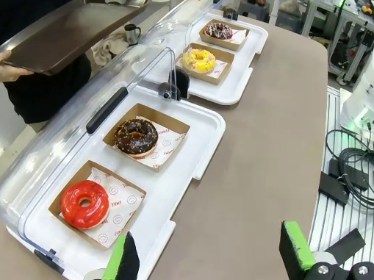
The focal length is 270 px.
(1) Could you tell me the width of the chocolate donut @ <135, 136>? (Unit: metres)
Solution: ~0.094 m
